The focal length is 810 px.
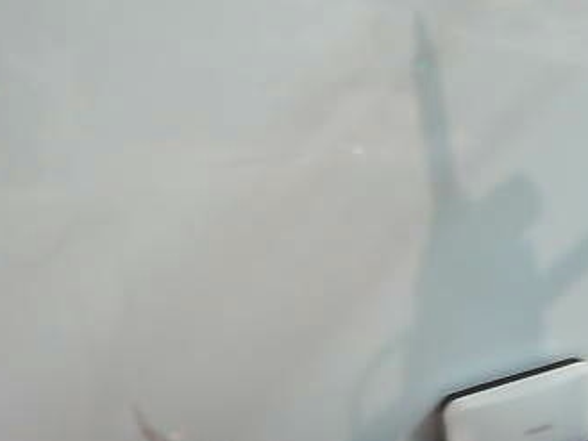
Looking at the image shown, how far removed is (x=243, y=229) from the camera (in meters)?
0.525

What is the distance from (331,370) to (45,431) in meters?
0.193

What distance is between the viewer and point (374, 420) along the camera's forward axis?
0.604 m

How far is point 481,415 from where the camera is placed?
0.600m

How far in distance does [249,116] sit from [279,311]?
0.137 m

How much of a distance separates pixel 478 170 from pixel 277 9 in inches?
7.21

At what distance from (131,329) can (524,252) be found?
0.284m

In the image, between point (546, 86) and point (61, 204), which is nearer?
point (61, 204)

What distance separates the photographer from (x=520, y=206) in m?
0.581

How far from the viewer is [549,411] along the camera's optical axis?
612mm

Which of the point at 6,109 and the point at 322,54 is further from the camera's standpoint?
the point at 322,54

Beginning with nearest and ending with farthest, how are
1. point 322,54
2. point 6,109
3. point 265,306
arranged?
1. point 6,109
2. point 322,54
3. point 265,306

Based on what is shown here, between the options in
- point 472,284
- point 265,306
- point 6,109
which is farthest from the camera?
point 472,284

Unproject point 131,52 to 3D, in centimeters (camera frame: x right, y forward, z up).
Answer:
(-9.5, 46.6, 9.8)

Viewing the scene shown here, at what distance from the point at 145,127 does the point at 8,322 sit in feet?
0.478

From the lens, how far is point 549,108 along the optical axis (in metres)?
0.561

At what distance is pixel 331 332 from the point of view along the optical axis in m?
0.569

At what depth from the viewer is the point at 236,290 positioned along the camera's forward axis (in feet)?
1.764

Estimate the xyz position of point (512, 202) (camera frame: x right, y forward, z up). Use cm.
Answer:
(15.4, 57.8, 1.3)

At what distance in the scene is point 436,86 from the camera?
53.0cm

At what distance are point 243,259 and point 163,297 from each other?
57 millimetres

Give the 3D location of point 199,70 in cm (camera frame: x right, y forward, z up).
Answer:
(-5.7, 48.1, 9.0)

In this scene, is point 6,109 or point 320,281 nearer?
point 6,109
